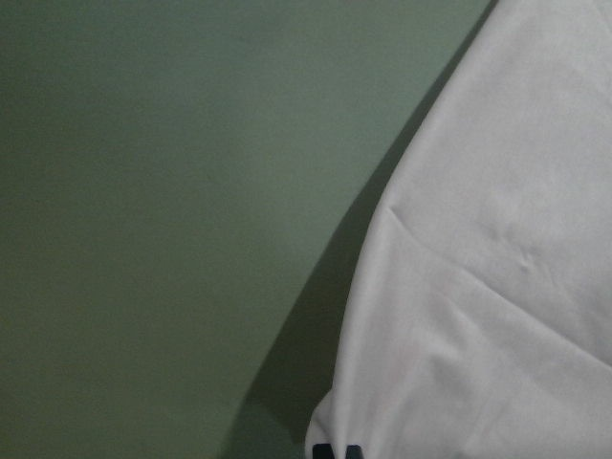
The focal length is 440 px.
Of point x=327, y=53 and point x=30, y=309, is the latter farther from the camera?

no

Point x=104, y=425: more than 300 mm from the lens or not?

no

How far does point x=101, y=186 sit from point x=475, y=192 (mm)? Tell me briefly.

They're about 167 mm apart.

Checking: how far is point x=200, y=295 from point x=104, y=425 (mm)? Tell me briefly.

roughly 63 mm

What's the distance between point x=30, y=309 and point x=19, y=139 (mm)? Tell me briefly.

~73 mm

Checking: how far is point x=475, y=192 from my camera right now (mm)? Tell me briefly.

About 207 mm from the camera.

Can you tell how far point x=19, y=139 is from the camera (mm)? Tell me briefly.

About 190 mm.

